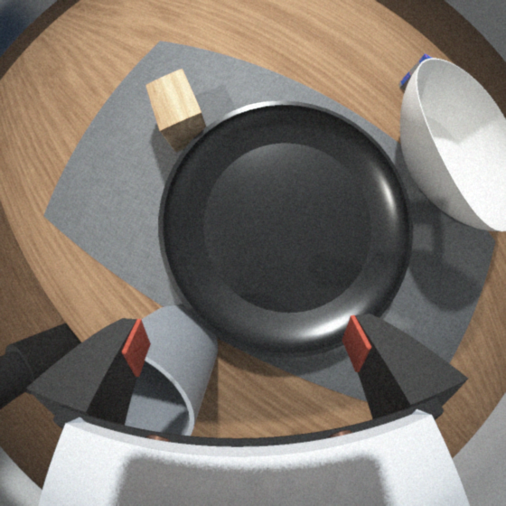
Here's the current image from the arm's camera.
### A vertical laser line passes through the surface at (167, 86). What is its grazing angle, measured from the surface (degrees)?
90 degrees

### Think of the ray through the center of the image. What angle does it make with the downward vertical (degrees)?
1 degree

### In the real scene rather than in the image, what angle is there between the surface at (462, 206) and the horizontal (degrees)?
84 degrees

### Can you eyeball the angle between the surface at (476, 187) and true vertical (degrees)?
36 degrees

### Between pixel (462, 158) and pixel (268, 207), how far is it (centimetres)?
30.3 cm

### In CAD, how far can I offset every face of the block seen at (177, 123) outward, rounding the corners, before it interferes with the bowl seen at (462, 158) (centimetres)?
19.1 cm

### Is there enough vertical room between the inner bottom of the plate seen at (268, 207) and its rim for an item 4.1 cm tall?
no

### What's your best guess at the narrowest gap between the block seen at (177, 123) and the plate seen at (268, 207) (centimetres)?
0.6 cm

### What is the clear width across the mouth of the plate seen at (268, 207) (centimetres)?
23.3 cm

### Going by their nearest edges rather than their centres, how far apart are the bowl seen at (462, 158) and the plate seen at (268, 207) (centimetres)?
1.9 cm

